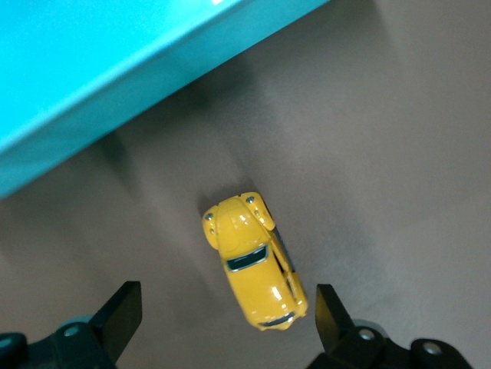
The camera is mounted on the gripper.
Looking at the picture, what's the actual width of the yellow car at <255, 261>?
1. 25 mm
2. 45 mm

2.

how long the yellow car at <255, 261> is?
1. 190 mm
2. 99 mm
3. 52 mm

2.

